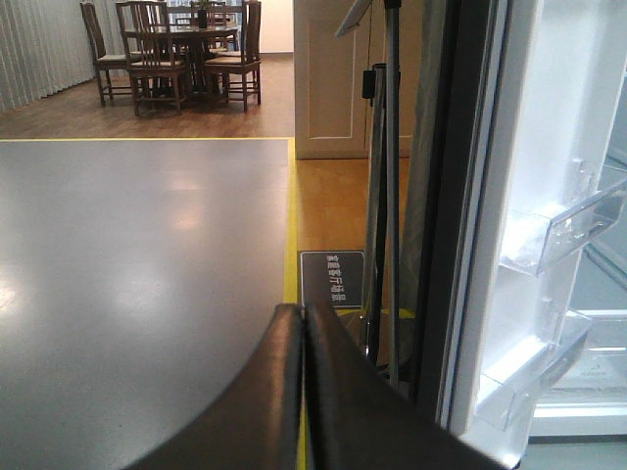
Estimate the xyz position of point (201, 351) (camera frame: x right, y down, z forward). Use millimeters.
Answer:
(-320, 431, 1538)

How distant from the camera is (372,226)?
4.369ft

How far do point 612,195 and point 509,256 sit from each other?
0.226 meters

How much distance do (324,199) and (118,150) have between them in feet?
6.172

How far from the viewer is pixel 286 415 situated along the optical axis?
7.1 cm

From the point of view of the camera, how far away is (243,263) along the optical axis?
80.60 inches

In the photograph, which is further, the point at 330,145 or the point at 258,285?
the point at 330,145

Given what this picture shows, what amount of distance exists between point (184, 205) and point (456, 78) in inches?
88.38

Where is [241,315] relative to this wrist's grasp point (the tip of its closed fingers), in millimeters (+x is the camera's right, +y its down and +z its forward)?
(-215, 326, 1588)

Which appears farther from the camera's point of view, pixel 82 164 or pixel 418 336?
pixel 82 164

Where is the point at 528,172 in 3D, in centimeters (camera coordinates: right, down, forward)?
(32.1, -6.0, 69.1)

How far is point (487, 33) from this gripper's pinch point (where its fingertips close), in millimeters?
521

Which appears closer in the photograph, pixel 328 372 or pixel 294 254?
pixel 328 372

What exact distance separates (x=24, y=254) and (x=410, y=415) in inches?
96.78

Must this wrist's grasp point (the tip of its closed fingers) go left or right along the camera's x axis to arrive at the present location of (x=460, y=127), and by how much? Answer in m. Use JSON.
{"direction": "right", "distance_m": 0.193}

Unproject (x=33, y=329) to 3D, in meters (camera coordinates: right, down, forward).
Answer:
(-0.918, 0.392, 1.668)

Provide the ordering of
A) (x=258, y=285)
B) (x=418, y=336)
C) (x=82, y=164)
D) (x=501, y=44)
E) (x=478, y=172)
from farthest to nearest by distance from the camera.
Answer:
(x=82, y=164), (x=258, y=285), (x=418, y=336), (x=478, y=172), (x=501, y=44)

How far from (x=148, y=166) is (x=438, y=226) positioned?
2938 mm

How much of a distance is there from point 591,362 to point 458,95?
0.896 meters

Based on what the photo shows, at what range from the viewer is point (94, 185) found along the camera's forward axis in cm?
298.5

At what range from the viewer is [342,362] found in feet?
0.285

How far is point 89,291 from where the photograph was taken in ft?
6.183

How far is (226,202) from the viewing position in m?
2.695

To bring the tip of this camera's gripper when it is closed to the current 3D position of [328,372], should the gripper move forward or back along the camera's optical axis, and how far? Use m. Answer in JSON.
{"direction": "back", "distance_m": 0.036}

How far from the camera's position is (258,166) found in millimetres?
3243

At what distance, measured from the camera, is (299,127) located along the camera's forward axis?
3378 mm

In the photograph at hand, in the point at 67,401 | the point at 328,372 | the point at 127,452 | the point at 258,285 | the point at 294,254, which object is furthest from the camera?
the point at 294,254
